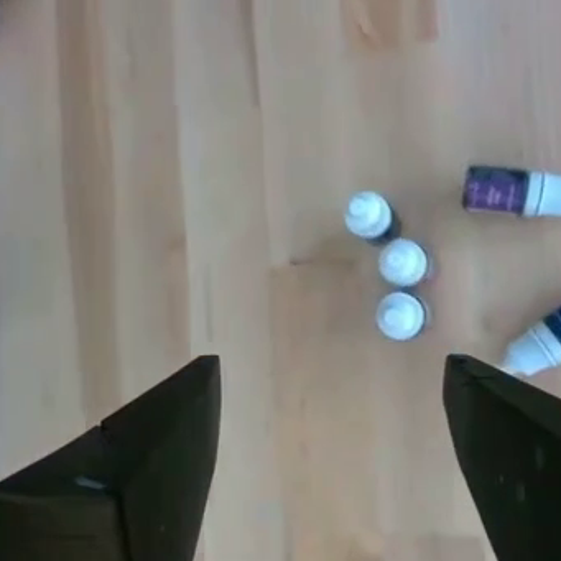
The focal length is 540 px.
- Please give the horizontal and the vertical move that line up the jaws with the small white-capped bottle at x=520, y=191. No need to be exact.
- 77 millimetres to the right; 20 millimetres up
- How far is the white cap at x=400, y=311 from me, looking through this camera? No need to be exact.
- roughly 201 millimetres
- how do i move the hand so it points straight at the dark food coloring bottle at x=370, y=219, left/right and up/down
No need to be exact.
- 19 millimetres to the right; 10 millimetres up
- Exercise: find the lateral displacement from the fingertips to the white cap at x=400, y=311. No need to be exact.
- 30 millimetres to the right
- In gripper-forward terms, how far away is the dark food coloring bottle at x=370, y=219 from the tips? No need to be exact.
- roughly 104 millimetres
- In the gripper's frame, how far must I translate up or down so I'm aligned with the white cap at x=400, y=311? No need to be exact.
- 22 millimetres down
